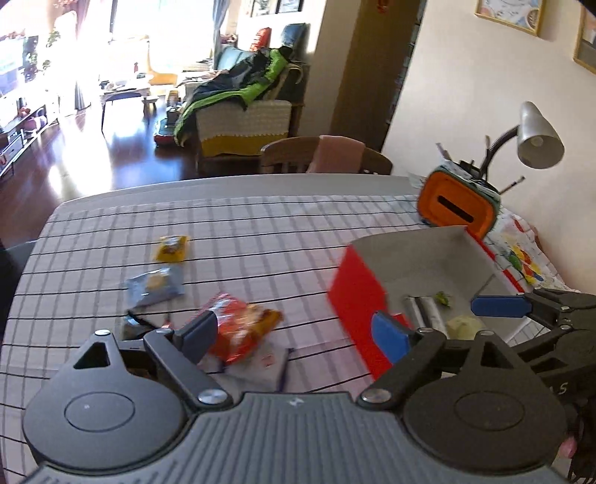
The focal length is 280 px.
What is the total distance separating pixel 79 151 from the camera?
7.238 feet

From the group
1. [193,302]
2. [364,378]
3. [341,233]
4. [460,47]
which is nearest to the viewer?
[364,378]

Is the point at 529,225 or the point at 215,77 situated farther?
the point at 215,77

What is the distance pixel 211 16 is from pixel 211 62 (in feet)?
2.769

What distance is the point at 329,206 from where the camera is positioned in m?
0.604

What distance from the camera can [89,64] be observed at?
256.5 centimetres

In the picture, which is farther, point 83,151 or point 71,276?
point 83,151

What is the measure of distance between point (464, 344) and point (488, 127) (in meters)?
1.068

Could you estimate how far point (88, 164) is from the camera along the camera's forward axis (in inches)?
80.20

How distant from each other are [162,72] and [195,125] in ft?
9.688

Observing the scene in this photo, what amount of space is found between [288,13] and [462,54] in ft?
6.456

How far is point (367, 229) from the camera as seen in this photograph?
56.5 centimetres

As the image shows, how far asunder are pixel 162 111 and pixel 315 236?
3.737 metres

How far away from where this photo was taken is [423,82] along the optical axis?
0.989 meters

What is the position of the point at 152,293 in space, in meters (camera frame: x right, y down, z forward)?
(-0.195, 0.062, 0.344)

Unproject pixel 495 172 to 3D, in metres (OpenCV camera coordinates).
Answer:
(0.734, -0.275, 0.798)

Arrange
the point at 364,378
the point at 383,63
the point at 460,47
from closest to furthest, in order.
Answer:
1. the point at 364,378
2. the point at 460,47
3. the point at 383,63

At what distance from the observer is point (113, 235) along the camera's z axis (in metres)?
0.422

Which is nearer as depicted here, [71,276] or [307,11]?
[71,276]

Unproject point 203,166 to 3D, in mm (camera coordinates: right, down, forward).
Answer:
(-703, -621, 1996)

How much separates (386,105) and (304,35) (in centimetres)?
111.9

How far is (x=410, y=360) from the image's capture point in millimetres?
76

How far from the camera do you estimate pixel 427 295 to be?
17.62 inches
